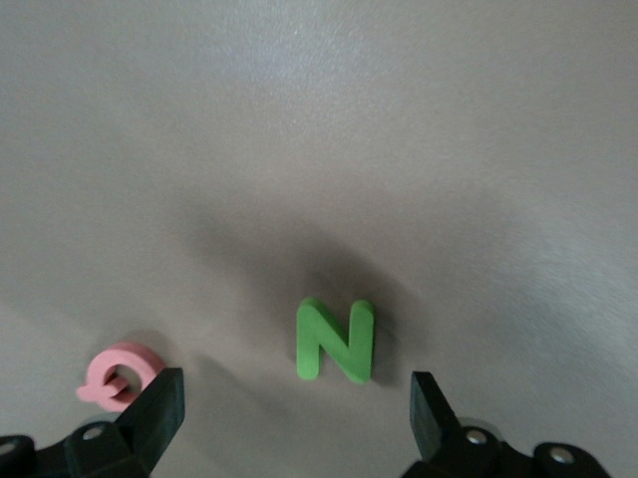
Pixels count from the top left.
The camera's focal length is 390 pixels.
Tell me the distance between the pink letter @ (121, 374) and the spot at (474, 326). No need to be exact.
It comes to 0.15 meters.
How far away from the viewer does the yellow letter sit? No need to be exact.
I don't see any yellow letter in this image.
